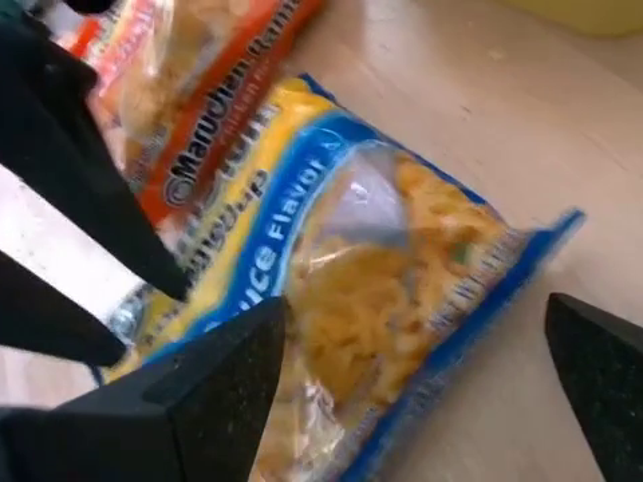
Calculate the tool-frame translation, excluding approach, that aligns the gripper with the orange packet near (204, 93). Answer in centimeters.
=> left by 7.8 centimeters; up by 5.0 centimeters
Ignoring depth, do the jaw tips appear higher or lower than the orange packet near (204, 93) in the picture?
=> lower
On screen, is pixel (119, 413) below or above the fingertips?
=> below
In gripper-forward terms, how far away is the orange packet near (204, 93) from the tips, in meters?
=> around 0.083 meters
